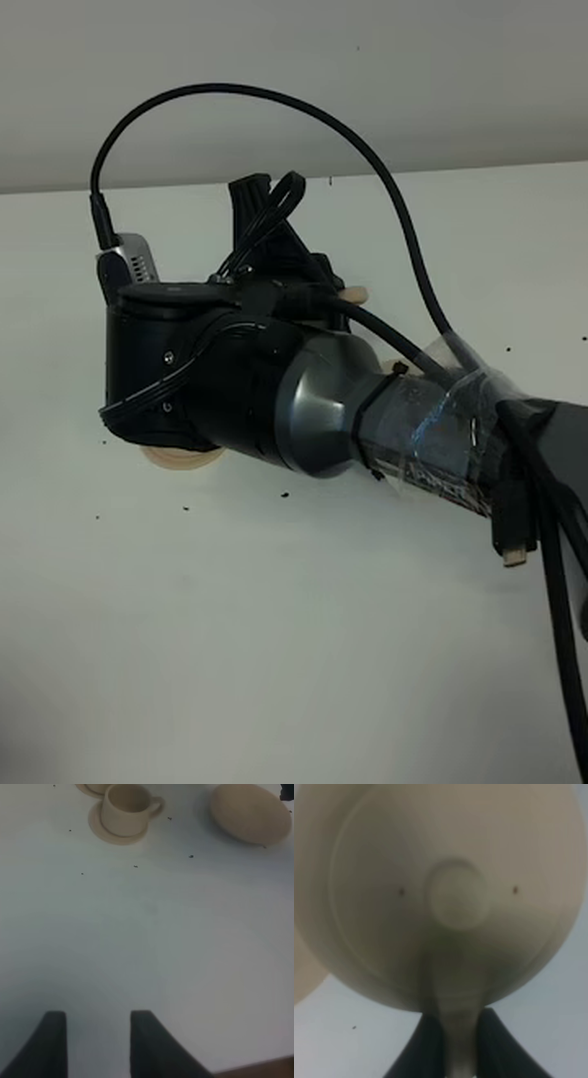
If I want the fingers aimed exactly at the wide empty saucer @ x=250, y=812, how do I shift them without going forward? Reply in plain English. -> 19.1 cm to the right and 0.3 cm up to line up with the wide empty saucer @ x=250, y=812.
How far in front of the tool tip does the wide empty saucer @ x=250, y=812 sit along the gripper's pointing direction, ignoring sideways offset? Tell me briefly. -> Looks like 39.9 cm.
